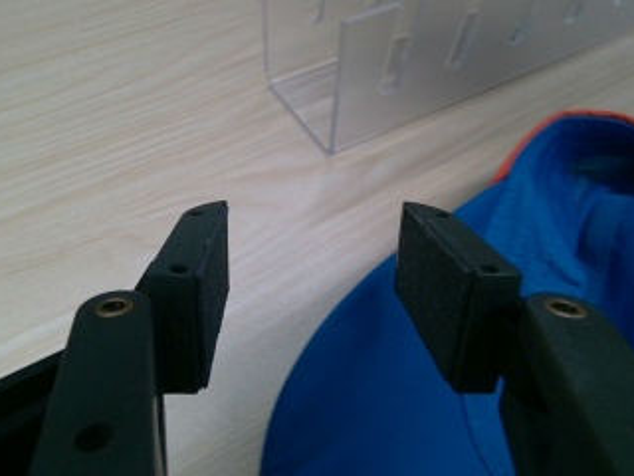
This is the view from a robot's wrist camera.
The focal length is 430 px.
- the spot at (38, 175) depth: 19.1 centimetres
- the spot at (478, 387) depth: 8.2 centimetres
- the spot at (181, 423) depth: 13.7 centimetres
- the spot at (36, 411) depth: 6.2 centimetres
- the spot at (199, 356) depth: 7.9 centimetres
